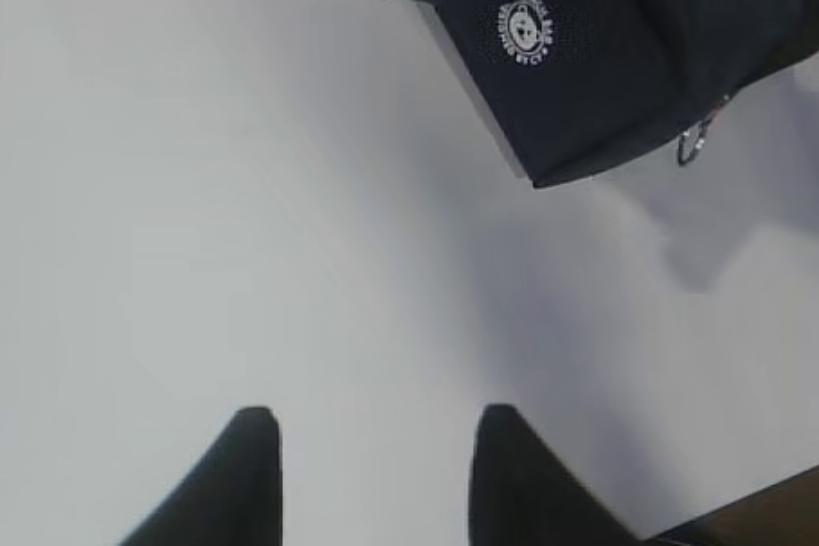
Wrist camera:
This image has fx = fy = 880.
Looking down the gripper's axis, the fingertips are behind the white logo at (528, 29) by thirty-three centimetres.
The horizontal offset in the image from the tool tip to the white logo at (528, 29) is seven centimetres right.
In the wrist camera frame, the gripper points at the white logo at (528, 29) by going up.
